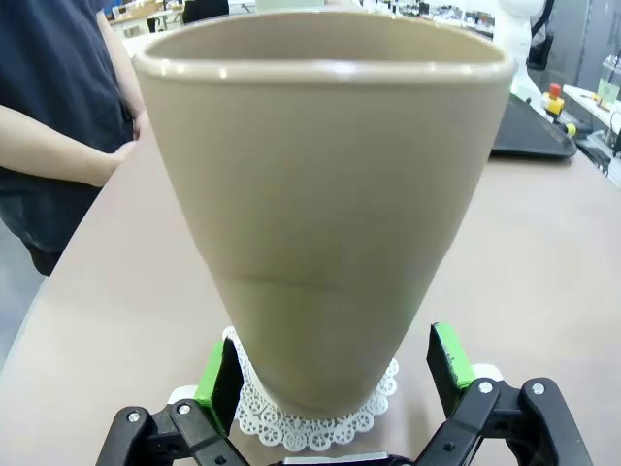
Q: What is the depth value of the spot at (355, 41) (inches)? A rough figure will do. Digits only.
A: 4
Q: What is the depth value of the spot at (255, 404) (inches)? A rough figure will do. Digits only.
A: 6
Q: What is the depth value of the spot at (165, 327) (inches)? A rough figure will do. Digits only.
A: 8
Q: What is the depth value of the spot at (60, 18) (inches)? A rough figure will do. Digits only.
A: 13
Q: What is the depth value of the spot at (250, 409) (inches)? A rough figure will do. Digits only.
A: 6
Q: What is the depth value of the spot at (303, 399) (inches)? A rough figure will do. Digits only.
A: 5
